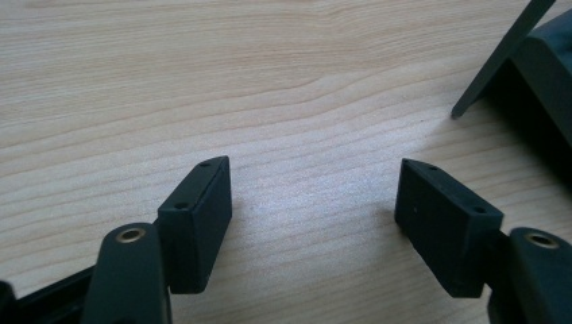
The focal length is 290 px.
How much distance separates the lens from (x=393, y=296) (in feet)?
0.310

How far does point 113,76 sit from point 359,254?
136 millimetres

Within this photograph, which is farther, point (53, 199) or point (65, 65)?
point (65, 65)

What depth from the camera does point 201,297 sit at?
0.306 feet

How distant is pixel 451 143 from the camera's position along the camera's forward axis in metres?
0.123

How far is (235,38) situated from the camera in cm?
15.4

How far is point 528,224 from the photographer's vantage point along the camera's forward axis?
10.6 centimetres

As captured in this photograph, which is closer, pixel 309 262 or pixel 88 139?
pixel 309 262

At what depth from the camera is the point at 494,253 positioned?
60 mm

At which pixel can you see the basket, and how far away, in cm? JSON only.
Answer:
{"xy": [533, 61], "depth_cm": 9.7}

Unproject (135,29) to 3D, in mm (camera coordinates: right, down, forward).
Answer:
(-81, -72, 157)

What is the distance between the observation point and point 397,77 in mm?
142

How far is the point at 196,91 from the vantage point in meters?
0.136

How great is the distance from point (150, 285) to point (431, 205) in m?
0.066

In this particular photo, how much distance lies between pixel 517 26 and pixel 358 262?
92 mm

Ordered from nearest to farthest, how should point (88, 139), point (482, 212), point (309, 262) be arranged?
point (482, 212) → point (309, 262) → point (88, 139)

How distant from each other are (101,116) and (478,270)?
0.145 metres

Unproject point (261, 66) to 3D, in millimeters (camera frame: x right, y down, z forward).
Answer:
(-12, -47, 144)
